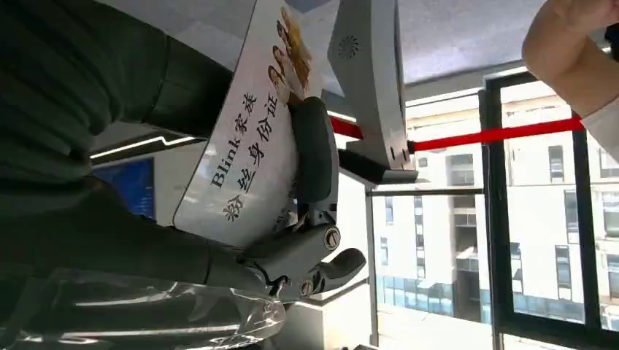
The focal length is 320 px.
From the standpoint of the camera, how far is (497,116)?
3320 millimetres

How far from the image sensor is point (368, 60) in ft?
3.68

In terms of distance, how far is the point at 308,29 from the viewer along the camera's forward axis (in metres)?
2.05

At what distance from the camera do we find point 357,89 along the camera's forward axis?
1150 mm

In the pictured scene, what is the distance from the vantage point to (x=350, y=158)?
1107 millimetres

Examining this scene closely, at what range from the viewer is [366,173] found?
1025mm

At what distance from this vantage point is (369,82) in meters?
1.12
